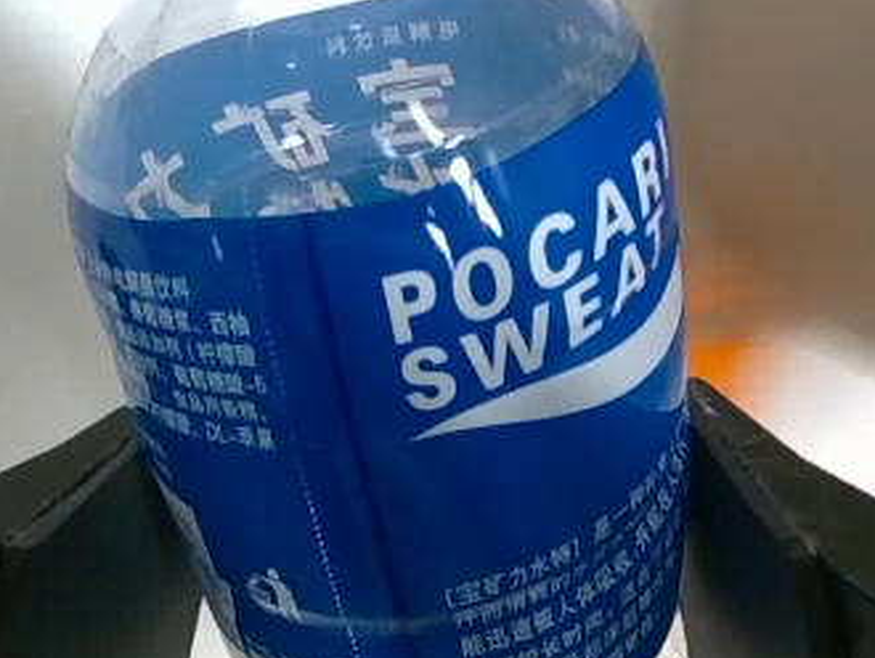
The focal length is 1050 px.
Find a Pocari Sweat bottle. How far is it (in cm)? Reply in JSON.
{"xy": [372, 197], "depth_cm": 8.1}
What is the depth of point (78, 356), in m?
0.275
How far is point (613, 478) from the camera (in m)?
0.103
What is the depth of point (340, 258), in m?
0.083
